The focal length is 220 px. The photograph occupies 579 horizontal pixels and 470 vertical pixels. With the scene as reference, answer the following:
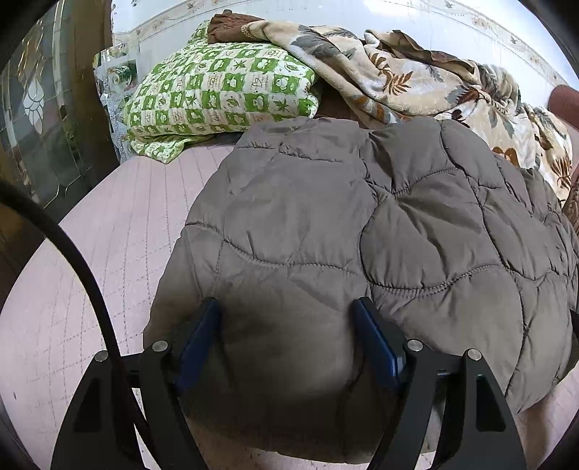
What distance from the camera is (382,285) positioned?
0.111 meters

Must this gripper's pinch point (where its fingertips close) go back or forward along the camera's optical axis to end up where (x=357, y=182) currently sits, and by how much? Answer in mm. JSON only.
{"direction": "forward", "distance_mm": 33}

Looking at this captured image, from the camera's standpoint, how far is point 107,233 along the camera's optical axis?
27.0 centimetres

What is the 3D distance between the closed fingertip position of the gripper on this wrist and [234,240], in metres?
0.047

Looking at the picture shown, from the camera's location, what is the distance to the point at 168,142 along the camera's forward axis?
445 mm

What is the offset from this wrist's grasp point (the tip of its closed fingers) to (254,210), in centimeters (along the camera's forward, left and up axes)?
(1.1, 2.2, 5.4)

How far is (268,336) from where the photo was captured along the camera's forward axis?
3.88 inches

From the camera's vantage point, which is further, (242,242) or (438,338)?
(242,242)

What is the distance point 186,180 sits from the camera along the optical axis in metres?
0.366

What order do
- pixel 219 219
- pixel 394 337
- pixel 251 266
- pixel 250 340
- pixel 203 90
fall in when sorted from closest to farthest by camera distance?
1. pixel 394 337
2. pixel 250 340
3. pixel 251 266
4. pixel 219 219
5. pixel 203 90

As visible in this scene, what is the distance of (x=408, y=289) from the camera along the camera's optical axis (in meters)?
0.102

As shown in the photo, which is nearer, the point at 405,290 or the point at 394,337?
the point at 394,337

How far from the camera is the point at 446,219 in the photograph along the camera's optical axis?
11.4 cm

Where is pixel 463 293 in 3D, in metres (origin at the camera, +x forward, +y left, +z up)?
(0.084, -0.087, -0.026)

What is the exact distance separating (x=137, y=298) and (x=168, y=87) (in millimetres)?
443

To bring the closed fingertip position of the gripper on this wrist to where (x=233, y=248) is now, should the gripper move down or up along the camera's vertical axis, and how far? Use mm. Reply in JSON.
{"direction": "up", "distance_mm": 31}

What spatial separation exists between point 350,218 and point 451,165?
0.358 ft

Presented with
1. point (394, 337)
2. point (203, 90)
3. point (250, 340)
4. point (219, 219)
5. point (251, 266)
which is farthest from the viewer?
point (203, 90)

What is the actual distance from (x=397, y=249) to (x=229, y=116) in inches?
15.32

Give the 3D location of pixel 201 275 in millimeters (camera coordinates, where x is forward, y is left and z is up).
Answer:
(121, 50, -20)

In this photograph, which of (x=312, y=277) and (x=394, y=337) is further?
(x=312, y=277)

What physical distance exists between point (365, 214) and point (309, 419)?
12.7cm

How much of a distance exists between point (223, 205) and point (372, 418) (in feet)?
0.506

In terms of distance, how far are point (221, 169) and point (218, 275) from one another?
0.105 metres

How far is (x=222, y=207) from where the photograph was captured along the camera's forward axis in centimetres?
14.9

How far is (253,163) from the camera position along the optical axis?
0.175 meters

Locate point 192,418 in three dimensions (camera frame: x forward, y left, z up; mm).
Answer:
(79, 49, -92)
